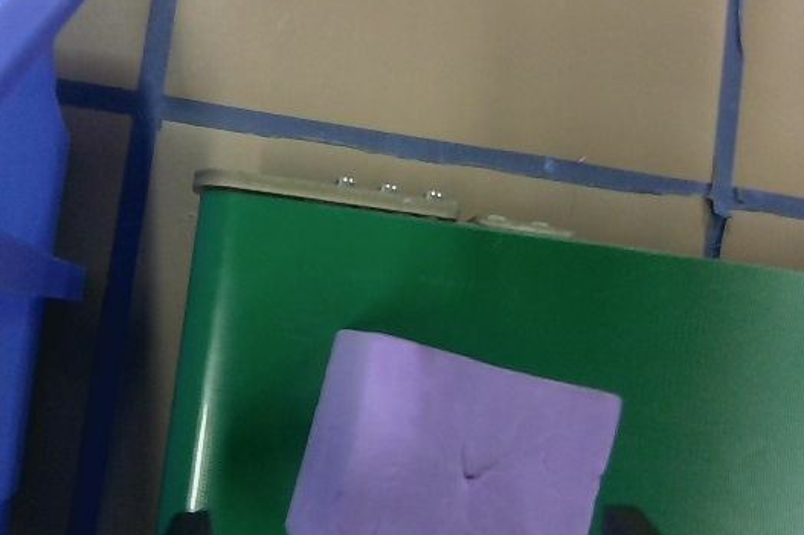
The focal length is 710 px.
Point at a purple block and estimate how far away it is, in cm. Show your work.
Location: (450, 476)
Edge pixels: (303, 460), (589, 523)
Size in the image = sqrt((589 - 303)^2 + (523 - 460)^2) = 293 px
Physical size: about 7.7 cm
Depth = focal length * physical size / size in the image = 710 * 7.7 / 293 = 18.7 cm
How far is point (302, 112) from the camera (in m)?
0.28
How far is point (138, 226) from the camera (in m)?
0.27
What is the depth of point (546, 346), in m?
0.21
